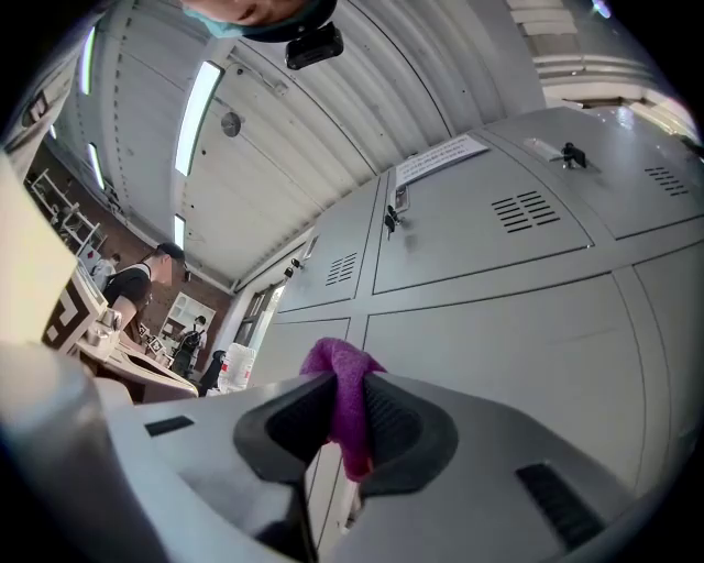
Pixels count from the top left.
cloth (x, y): column 336, row 357
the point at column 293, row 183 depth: 1.535m
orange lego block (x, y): Not in this picture
